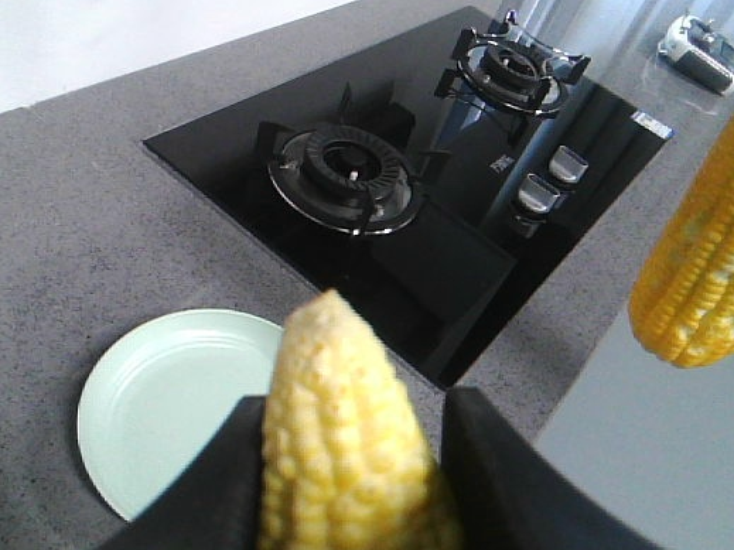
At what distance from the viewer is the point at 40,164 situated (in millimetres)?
663

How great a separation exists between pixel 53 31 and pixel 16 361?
0.344 m

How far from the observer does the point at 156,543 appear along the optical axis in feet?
0.249

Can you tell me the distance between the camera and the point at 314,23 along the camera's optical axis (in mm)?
1007

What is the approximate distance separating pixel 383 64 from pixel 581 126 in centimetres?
30.8

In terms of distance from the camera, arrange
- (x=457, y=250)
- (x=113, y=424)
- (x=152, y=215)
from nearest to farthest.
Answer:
(x=113, y=424), (x=152, y=215), (x=457, y=250)

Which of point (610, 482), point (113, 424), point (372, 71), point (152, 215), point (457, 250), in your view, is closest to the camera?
point (113, 424)

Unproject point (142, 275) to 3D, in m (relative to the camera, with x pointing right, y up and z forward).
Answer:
(-0.197, 0.000, 0.613)

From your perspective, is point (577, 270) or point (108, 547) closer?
point (108, 547)

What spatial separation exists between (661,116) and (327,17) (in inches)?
22.11

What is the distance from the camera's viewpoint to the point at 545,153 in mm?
950

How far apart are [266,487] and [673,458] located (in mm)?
1944

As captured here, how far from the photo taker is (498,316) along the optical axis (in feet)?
2.341

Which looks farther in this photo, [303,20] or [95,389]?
[303,20]

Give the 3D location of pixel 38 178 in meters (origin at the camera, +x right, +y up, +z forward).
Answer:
(-0.306, 0.090, 0.652)

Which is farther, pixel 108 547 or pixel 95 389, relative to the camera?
pixel 95 389

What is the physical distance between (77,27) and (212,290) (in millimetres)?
314

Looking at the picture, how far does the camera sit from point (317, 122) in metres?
0.828

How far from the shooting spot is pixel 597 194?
36.44 inches

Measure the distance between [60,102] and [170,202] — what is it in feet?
0.576

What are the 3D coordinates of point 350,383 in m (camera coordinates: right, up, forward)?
(-0.002, -0.015, 0.096)

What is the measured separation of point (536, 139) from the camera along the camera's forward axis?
3.190 feet

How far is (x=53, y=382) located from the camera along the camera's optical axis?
20.57 inches
